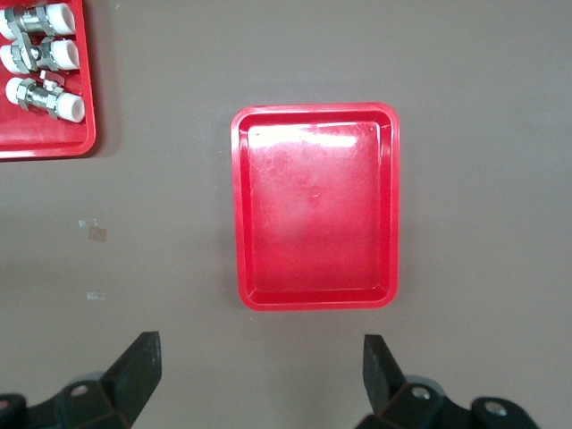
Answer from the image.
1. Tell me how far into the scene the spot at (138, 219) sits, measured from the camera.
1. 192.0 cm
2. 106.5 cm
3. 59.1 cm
3
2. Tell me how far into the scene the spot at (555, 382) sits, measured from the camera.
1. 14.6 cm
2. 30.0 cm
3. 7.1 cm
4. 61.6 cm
4
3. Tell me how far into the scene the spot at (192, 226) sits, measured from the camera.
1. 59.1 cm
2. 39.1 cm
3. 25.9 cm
1
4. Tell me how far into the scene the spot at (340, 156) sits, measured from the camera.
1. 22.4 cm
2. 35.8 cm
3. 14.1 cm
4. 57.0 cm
4
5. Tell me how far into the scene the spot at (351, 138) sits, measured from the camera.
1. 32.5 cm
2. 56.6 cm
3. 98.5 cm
2
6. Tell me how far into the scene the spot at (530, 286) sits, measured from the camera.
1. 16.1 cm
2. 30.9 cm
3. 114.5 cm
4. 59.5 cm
4
